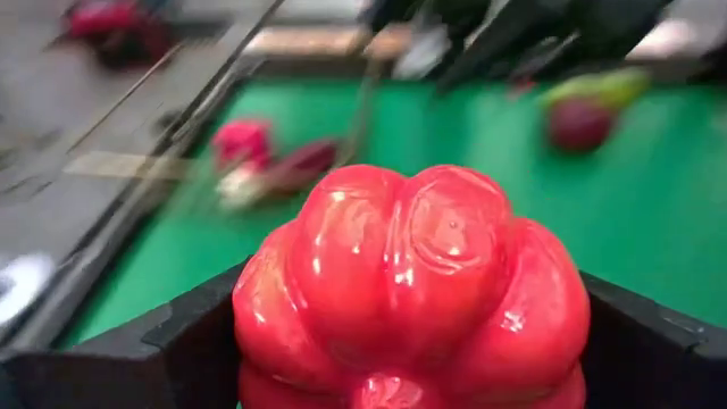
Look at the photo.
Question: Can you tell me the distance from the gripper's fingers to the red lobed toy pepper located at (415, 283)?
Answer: About 4.7 centimetres straight-line.

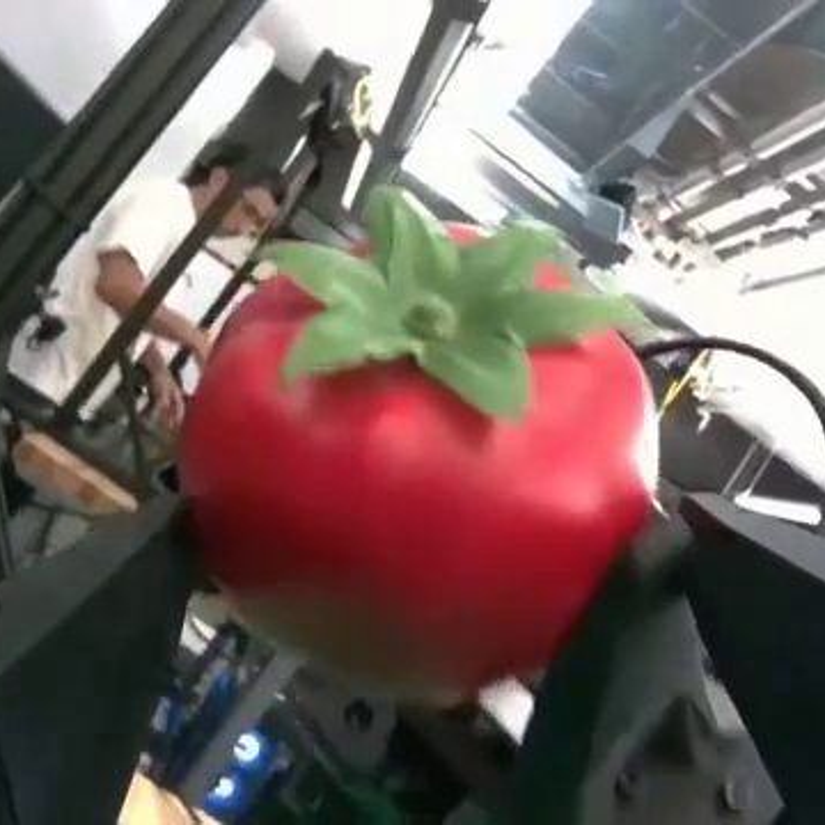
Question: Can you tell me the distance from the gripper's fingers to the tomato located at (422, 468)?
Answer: About 2.7 centimetres straight-line.

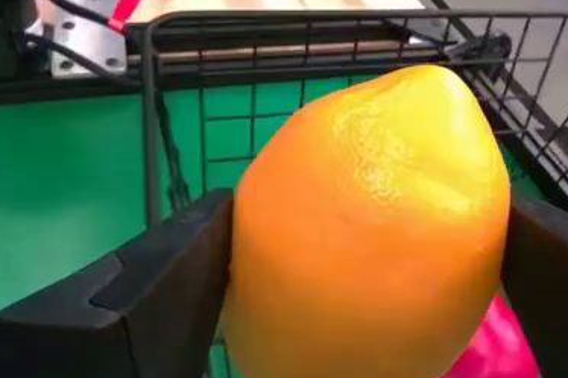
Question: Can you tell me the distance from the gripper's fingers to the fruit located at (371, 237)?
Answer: About 2.3 centimetres straight-line.

